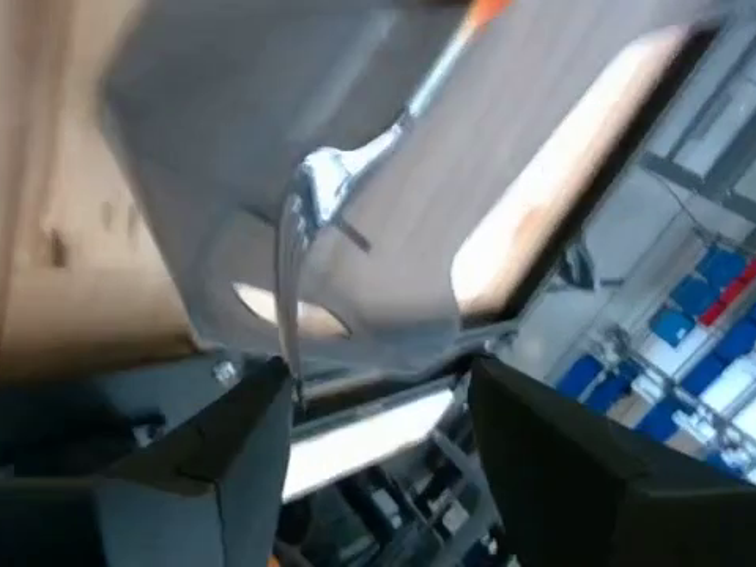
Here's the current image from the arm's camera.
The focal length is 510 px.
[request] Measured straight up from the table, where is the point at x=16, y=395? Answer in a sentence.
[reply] Its height is 0.016 metres.
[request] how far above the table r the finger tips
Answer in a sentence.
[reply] The drop is 0.107 metres.
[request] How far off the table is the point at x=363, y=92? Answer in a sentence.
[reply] It's 0.000 metres up.
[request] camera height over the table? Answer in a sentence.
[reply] It's 0.151 metres up.
